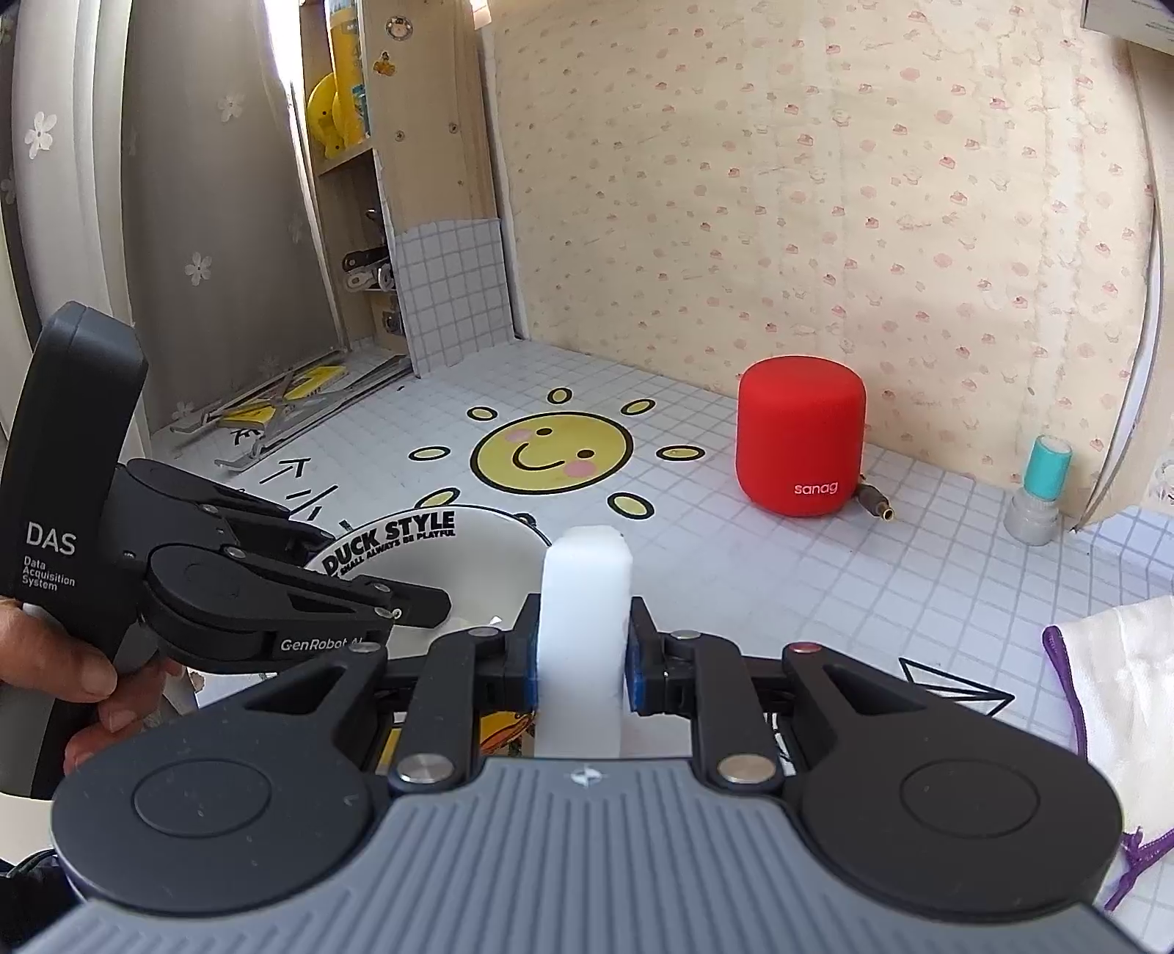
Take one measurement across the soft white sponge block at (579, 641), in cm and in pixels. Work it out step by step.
True span ≈ 1.7 cm
Edges: (537, 639), (625, 645)
Span in the image = sqrt((625 - 537)^2 + (645 - 639)^2) = 88 px
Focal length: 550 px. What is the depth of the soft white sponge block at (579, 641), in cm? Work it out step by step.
Depth = focal length * true span / span in the image = 550 * 1.7 / 88 = 10.6 cm
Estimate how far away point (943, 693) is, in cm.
19.4
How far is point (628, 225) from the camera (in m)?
0.45
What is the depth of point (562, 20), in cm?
37.2
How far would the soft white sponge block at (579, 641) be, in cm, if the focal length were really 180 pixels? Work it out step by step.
Depth = focal length * true span / span in the image = 180 * 1.7 / 88 = 3.5 cm
